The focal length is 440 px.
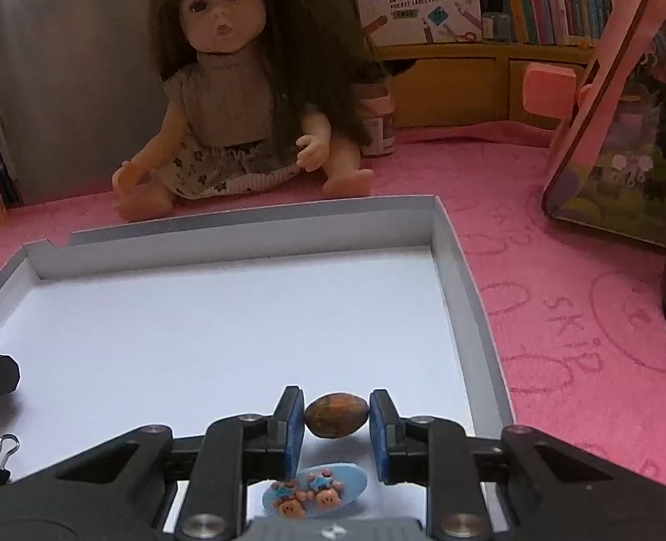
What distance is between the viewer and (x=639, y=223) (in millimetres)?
238

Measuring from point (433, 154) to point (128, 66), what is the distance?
0.317 m

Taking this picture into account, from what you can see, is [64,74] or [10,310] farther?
[64,74]

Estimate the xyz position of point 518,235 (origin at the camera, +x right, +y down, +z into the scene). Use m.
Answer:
(0.120, -0.023, 0.270)

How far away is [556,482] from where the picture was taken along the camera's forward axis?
0.062 metres

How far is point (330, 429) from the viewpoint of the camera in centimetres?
14.0

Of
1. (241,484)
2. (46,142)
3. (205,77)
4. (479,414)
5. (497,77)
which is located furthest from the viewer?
(46,142)

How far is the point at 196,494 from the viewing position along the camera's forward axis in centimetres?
6.3

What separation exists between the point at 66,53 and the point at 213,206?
268 millimetres

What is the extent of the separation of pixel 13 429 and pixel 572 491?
248 mm

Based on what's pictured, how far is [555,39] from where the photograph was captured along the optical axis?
14.62 inches

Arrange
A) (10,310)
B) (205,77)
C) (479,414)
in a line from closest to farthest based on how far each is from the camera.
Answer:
(479,414) < (10,310) < (205,77)

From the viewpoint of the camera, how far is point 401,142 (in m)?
0.407

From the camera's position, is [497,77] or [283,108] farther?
[497,77]

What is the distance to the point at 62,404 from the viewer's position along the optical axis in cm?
19.5

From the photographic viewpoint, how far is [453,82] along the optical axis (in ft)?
1.268

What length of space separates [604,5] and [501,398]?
1.522 ft

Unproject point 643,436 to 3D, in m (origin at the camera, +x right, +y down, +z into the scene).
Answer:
(0.133, 0.069, 0.146)

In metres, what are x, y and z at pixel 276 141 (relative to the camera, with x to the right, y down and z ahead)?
(-0.045, -0.103, 0.343)

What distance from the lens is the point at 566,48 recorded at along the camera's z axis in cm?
37.2

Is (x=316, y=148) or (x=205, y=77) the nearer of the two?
(x=316, y=148)

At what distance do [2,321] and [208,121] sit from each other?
0.746 ft

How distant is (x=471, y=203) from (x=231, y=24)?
220mm
